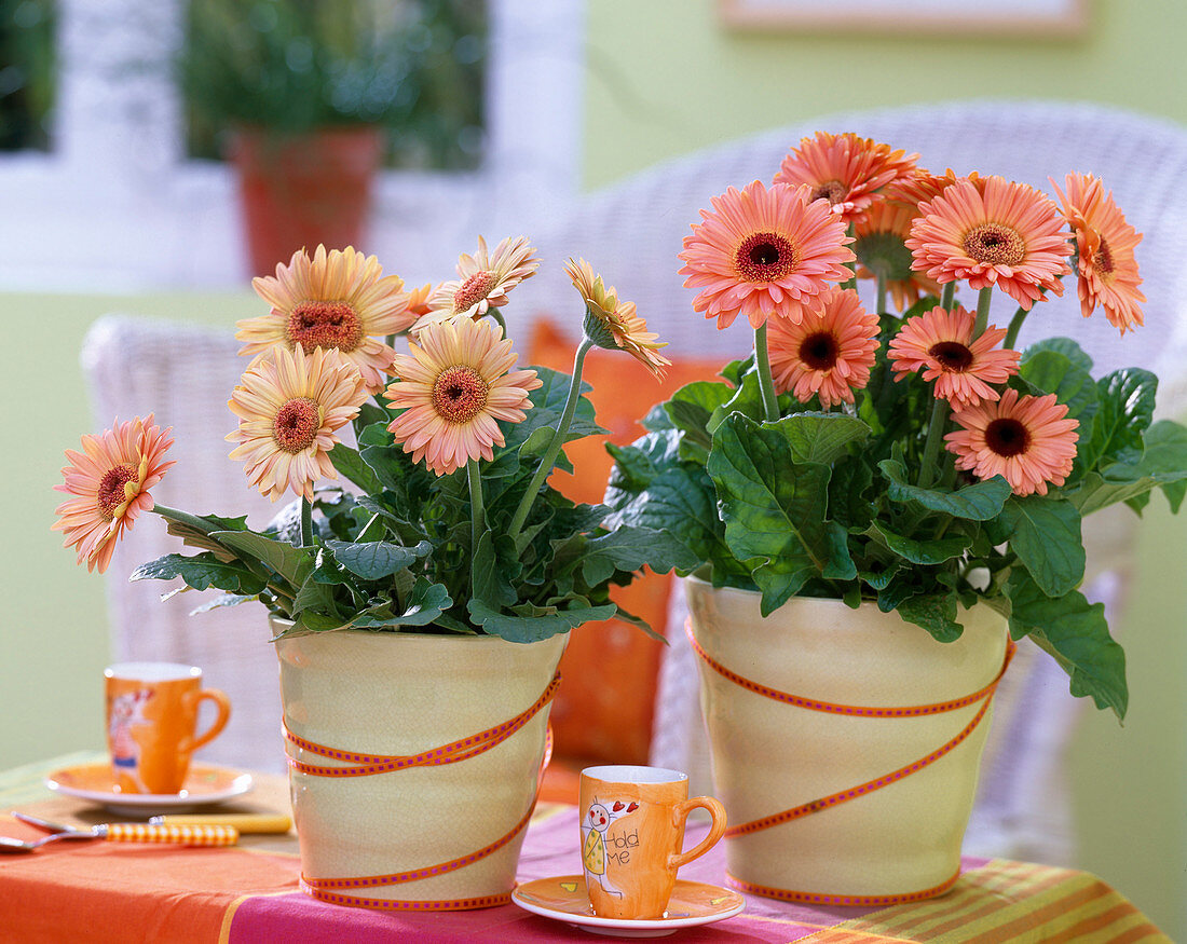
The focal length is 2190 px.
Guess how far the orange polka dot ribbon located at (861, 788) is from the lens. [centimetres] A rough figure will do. The camera is 117 cm from the orange polka dot ribbon located at (861, 788).
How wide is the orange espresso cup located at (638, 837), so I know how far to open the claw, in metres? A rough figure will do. That'd be about 0.08 m.
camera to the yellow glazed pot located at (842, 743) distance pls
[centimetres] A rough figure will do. Estimated at 116 cm.
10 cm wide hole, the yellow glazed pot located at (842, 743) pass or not no
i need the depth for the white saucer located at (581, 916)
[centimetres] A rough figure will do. Looks like 110 cm.
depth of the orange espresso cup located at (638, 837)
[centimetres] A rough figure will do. It's 110 cm away.
